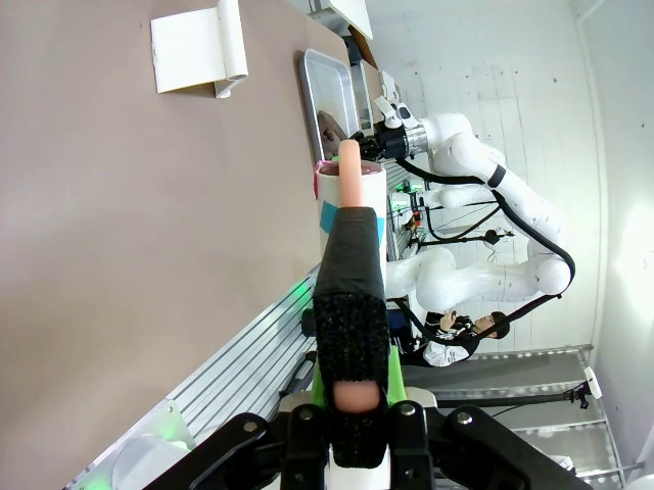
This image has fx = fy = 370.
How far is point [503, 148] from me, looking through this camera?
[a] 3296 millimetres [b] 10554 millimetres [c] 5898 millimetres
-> [a] 3296 millimetres
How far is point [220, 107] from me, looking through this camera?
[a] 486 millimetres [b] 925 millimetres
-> [a] 486 millimetres
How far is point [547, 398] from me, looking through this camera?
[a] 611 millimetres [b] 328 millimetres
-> [a] 611 millimetres
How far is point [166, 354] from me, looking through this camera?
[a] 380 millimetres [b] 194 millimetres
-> [a] 380 millimetres
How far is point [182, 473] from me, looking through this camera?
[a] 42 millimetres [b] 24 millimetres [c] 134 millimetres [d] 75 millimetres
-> [d] 75 millimetres
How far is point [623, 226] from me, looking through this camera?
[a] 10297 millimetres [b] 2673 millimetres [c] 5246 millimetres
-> [b] 2673 millimetres
